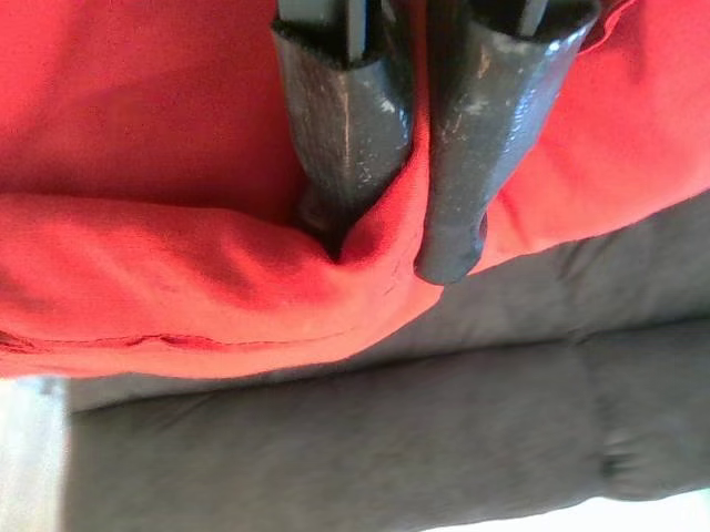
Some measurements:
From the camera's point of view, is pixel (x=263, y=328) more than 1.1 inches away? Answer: yes
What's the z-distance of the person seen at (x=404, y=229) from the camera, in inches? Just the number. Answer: no person in this image
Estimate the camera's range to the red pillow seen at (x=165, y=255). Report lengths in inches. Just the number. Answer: 2.7
